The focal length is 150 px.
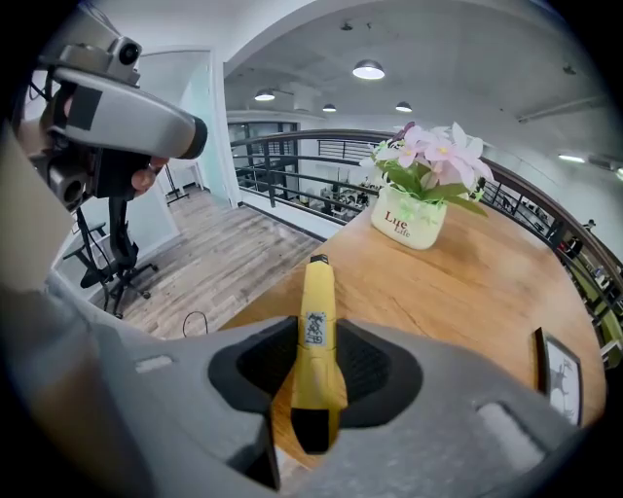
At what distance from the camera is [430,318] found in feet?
0.414

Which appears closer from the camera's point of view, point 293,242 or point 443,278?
point 443,278

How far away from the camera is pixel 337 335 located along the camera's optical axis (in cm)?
9.7

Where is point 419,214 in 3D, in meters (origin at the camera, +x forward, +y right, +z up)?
(0.185, 0.152, 0.044)

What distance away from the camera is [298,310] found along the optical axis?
14.3 centimetres

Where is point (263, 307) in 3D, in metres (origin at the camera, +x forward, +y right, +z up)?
(0.145, -0.055, -0.068)

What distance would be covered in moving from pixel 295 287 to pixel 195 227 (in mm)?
2230

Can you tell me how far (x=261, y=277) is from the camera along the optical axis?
111.0 cm

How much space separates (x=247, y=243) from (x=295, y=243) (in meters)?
0.502

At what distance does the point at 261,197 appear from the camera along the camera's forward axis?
2.155 m

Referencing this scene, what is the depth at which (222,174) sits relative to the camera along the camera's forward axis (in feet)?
5.950

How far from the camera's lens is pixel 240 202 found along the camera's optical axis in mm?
2117

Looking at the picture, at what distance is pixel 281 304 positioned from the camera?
148 mm

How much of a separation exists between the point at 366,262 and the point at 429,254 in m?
0.120

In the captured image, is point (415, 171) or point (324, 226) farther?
point (324, 226)

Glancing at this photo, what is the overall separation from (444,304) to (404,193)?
162 millimetres

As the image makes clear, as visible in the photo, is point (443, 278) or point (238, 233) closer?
point (443, 278)

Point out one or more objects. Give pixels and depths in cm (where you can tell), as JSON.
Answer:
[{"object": "wooden desk", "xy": [466, 292]}, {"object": "yellow utility knife", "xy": [317, 335], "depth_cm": 9.8}]
